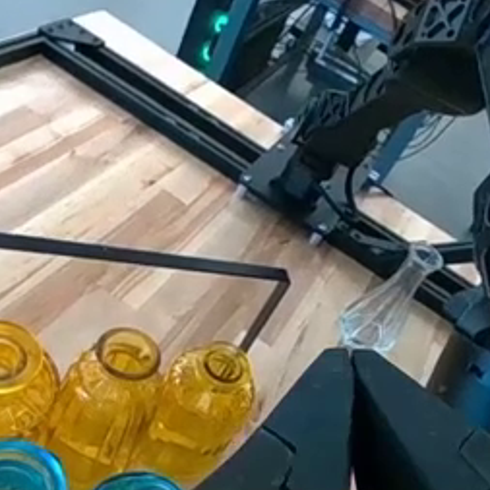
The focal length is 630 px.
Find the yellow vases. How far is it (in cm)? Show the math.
Position in the image: (93, 398)
Edges: (60, 388), (140, 432)
Size in the image = √((140 − 60)² + (432 − 388)²) = 91 px
Physical size ≈ 5.1 cm
Depth = focal length × physical size / size in the image = 630 × 5.1 / 91 = 35.3 cm
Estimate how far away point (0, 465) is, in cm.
26.1
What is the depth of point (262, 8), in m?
1.961
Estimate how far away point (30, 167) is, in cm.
63.8
